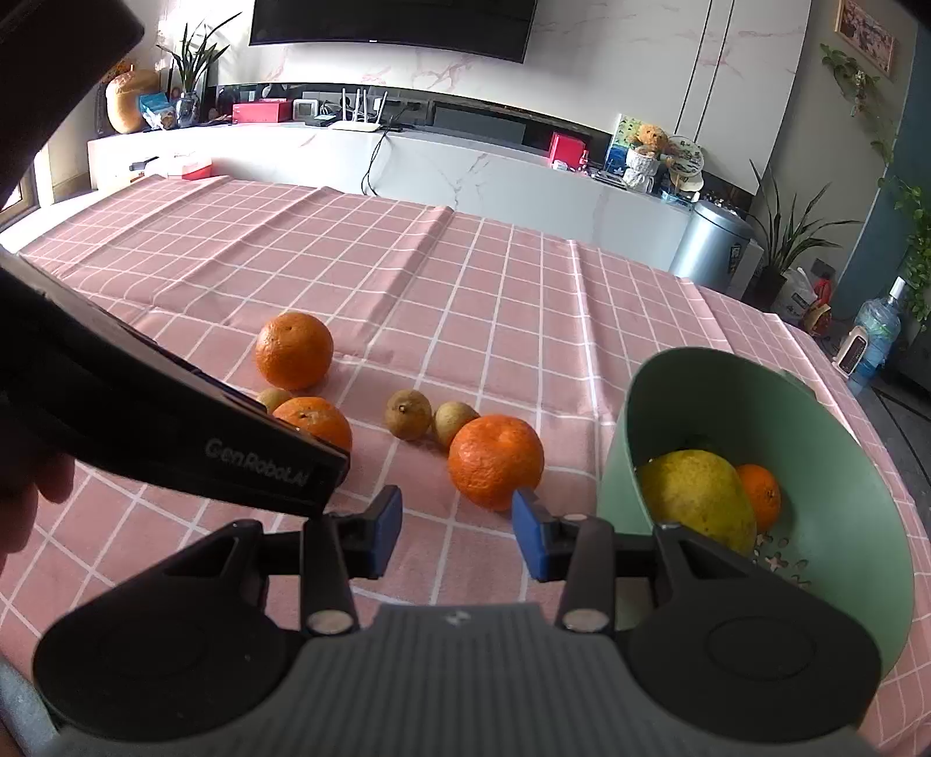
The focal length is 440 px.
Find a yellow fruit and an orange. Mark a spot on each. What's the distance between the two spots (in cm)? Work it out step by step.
Yellow fruit: pixel (451, 416), depth: about 22.1 cm
Orange: pixel (496, 453), depth: about 18.9 cm
Gap in the image plane: about 2.5 cm
Depth gap = 22.1 - 18.9 = 3.2 cm
Total distance = sqrt(gap in the image plane^2 + depth gap^2) = sqrt(2.5^2 + 3.2^2) = 4.1 cm
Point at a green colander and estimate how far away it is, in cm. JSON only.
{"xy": [767, 416], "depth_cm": 21.9}
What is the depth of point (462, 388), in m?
0.273
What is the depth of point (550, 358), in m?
0.317
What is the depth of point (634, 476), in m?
0.130
